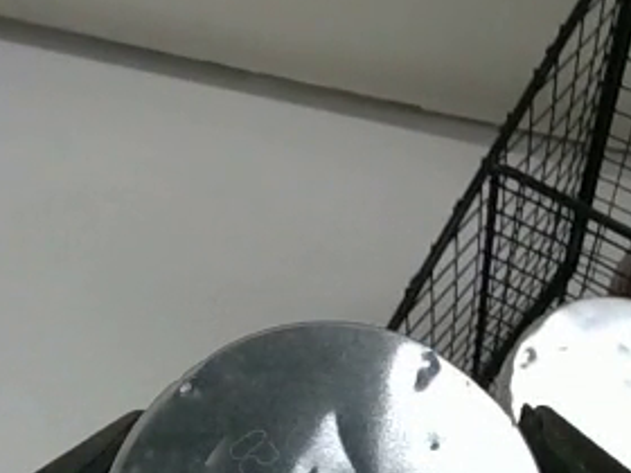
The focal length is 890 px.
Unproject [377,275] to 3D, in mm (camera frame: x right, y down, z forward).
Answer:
(33, 21, 470)

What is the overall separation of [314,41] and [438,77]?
0.077 meters

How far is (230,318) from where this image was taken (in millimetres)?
464

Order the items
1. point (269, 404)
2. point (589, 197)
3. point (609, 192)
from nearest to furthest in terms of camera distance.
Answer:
point (269, 404), point (589, 197), point (609, 192)

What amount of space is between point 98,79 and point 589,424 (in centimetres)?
44.1

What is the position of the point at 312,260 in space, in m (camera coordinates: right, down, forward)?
(-0.001, 0.013, 0.481)

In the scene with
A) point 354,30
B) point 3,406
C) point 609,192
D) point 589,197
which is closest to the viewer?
point 589,197

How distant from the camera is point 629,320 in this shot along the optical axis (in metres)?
0.230

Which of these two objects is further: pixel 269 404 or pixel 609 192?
pixel 609 192

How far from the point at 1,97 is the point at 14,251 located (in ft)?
0.404

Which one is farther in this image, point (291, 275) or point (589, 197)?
point (291, 275)

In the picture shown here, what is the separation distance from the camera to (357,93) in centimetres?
55.9

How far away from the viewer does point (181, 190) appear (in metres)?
0.519

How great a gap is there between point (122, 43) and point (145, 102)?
6.6 cm

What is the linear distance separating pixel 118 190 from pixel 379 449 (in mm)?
435

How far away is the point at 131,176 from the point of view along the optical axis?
1.737 feet

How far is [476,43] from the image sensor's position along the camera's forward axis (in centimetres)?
50.0

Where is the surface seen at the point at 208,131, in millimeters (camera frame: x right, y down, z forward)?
(-63, -61, 544)

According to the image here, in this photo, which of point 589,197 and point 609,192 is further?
point 609,192

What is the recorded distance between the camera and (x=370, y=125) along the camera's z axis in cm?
53.3

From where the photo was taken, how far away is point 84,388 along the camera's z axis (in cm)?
45.0

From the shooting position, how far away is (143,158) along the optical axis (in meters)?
0.536

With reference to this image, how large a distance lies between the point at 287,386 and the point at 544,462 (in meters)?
0.039
